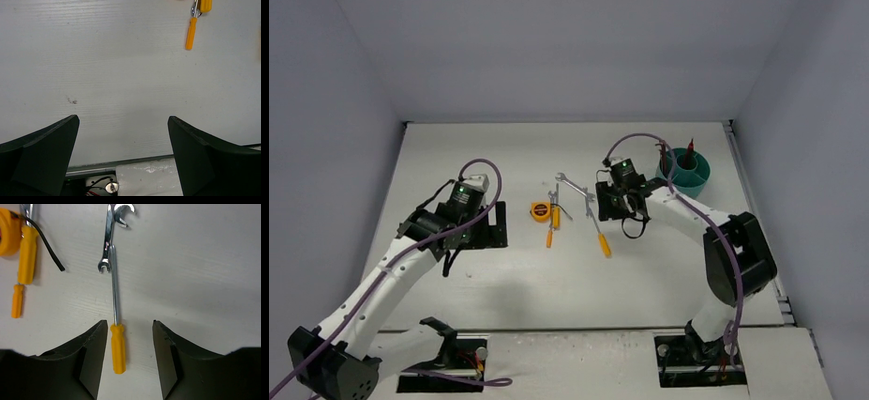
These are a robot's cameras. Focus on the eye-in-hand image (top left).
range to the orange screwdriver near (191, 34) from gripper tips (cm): 20.8
